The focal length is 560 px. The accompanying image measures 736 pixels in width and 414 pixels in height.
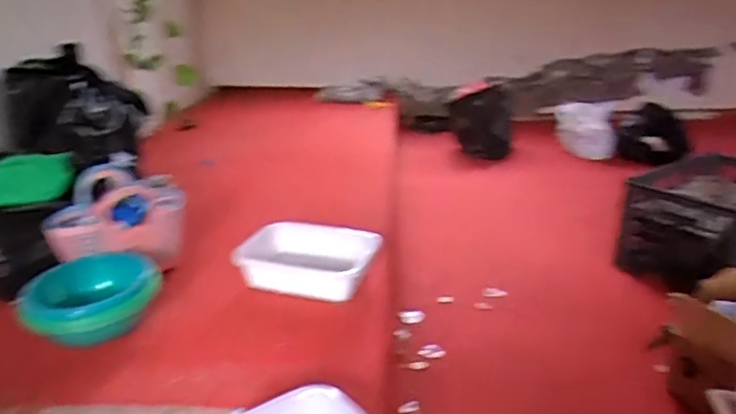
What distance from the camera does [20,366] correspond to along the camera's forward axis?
3.302 feet

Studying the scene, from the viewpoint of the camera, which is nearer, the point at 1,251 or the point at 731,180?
the point at 1,251

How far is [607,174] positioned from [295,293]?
1685 mm

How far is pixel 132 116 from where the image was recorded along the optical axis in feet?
6.410

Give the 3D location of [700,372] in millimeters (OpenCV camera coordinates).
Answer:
(619, 308, 1040)

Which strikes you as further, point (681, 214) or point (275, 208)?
point (275, 208)

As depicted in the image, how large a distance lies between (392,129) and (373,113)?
0.440 feet

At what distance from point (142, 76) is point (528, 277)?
76.72 inches

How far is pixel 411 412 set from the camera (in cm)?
113.9

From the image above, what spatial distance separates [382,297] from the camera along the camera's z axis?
1315 mm

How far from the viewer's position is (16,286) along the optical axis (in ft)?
3.996

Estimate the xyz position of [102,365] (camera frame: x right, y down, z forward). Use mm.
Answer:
(-464, 277, 976)

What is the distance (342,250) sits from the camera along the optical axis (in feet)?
4.306

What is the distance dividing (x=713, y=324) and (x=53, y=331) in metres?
1.176

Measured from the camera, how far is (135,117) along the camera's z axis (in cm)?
198.3

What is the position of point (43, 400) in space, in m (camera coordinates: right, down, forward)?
(-0.552, 0.330, 0.950)

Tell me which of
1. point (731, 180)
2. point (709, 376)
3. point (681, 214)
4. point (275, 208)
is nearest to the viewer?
point (709, 376)

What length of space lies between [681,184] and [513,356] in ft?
2.834

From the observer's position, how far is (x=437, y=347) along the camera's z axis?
132.8 cm

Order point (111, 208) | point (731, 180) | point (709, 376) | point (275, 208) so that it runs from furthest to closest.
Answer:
point (275, 208) > point (731, 180) > point (111, 208) > point (709, 376)

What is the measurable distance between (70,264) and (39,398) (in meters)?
0.270

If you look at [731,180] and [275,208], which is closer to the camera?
[731,180]

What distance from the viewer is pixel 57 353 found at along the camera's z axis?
1005 millimetres
